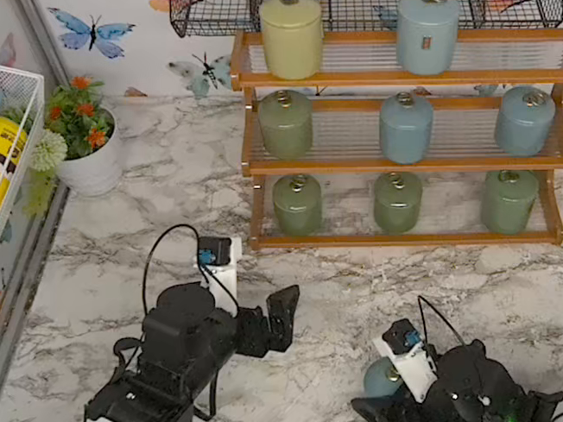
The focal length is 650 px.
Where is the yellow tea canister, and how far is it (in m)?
(293, 23), 0.809 m
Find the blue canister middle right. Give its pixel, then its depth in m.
(523, 118), 0.916 m
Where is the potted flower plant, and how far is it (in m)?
(79, 146), 1.033 m
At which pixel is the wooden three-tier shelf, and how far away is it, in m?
(370, 136), 0.961 m
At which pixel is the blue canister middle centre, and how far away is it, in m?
(406, 117), 0.914 m
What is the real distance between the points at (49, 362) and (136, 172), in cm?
34.7
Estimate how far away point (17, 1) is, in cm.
104.8
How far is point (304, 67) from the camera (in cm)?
86.0
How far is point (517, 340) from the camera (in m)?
0.94
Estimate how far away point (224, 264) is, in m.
0.74
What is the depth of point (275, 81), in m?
0.86
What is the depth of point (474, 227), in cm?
106.8
